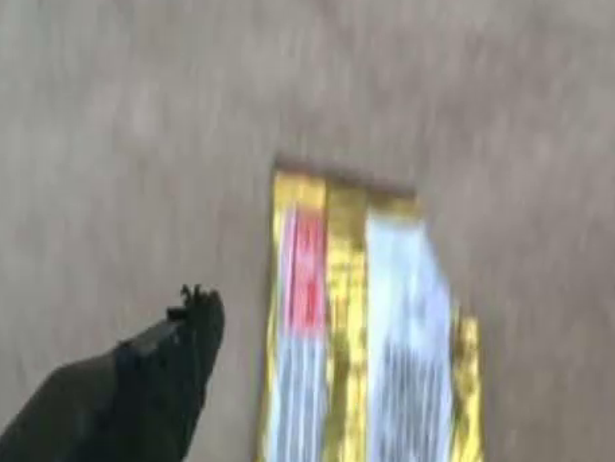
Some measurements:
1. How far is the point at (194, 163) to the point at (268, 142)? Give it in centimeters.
approx. 2.5 centimeters
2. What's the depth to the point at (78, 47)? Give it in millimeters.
approx. 222 millimeters
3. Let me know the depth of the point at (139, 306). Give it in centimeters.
approx. 19.9 centimeters
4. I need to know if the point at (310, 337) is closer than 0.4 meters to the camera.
yes
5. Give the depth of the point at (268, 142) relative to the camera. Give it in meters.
approx. 0.227 meters
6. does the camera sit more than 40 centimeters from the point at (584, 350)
no
